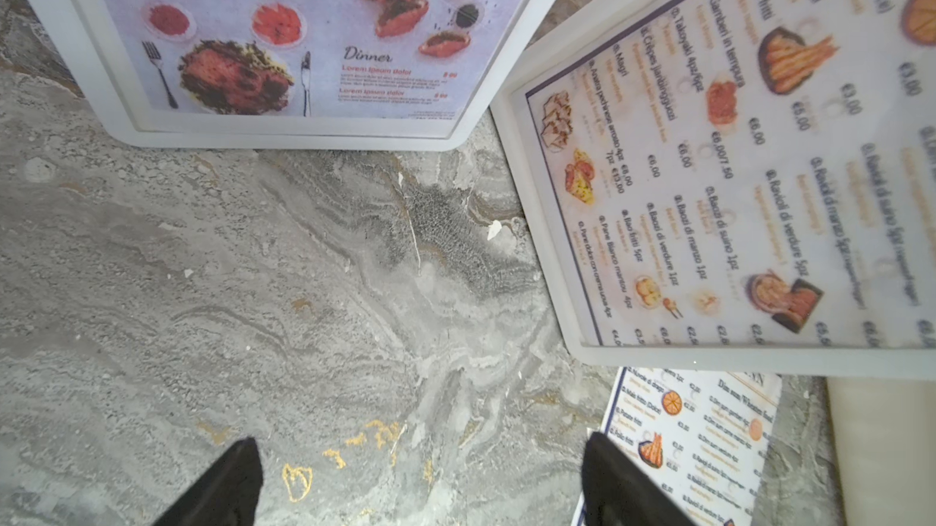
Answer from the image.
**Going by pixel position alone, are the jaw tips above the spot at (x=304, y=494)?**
yes

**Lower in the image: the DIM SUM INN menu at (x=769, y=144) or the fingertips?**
the fingertips

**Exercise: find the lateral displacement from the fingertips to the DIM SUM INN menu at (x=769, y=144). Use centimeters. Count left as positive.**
-13

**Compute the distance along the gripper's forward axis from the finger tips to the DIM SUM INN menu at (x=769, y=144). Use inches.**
3

